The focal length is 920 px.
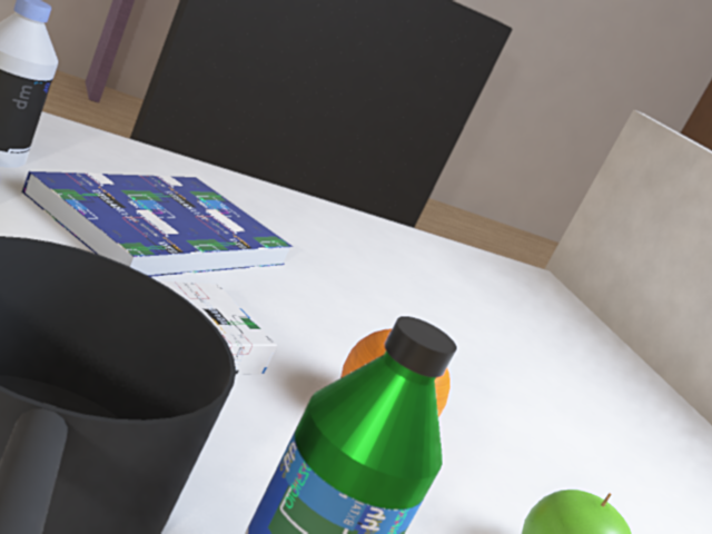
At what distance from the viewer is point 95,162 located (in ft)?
3.138

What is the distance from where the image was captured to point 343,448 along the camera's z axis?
40.1 centimetres

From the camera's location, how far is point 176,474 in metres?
0.449

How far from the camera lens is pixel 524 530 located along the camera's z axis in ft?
1.981

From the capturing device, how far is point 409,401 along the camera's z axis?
40.7cm

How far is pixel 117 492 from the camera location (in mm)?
420

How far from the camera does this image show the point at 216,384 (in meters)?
0.501

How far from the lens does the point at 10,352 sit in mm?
545

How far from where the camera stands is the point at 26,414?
0.381 m
